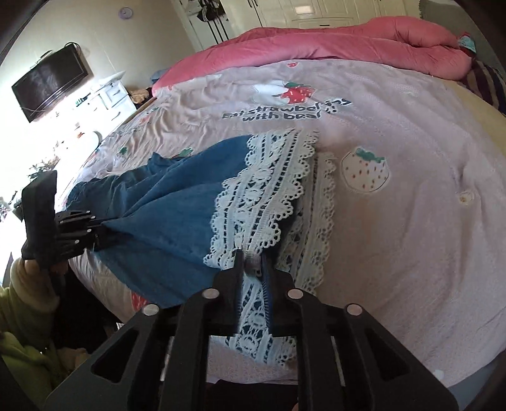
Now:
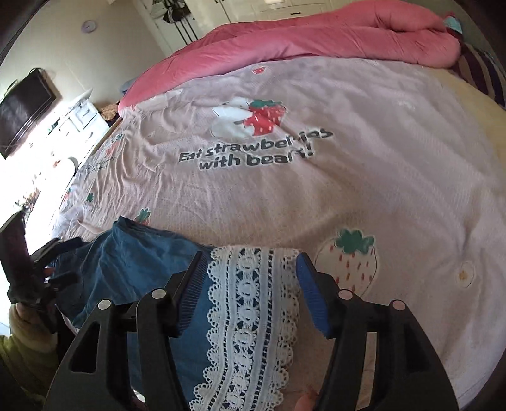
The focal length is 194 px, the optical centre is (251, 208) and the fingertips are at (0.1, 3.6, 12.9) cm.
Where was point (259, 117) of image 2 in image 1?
[293, 92]
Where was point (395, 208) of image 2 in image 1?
[399, 145]
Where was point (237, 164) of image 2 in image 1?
[276, 118]
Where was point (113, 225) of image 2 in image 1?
[148, 161]
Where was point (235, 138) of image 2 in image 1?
[273, 104]
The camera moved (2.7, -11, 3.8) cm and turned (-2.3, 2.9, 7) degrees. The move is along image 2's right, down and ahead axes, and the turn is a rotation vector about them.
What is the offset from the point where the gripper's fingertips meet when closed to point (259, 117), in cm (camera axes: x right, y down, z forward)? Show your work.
Same point in image 1: (293, 92)
Lens distortion: too large to triangulate
Depth ~ 30.1 cm
Right of the camera ~ 1.3 cm
Down from the camera ~ -15.3 cm
Offset = (right, down, depth) - fingertips = (1.3, -15.3, 30.1) - (0.1, 3.6, 12.9) = (1.2, -18.9, 17.2) cm
Between the fingers? no
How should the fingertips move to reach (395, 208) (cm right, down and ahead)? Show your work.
Same point in image 1: (399, 145)
Lens distortion: too large to triangulate
Depth ~ 14.9 cm
Right of the camera ~ 13.9 cm
Down from the camera ~ 0.0 cm
Offset = (right, down, depth) - fingertips = (13.9, 0.0, 14.9) - (0.1, 3.6, 12.9) = (13.8, -3.6, 2.0) cm
Between the fingers? no
